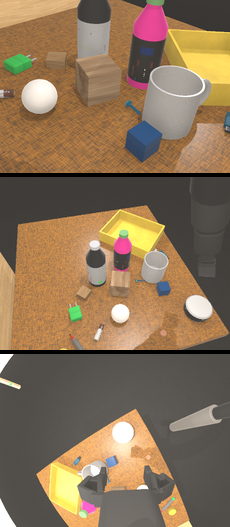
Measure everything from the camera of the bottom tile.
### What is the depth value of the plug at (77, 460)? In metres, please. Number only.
0.497

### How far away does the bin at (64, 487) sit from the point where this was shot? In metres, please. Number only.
0.524

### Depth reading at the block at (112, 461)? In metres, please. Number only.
0.437

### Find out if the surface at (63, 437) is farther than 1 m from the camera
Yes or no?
Yes

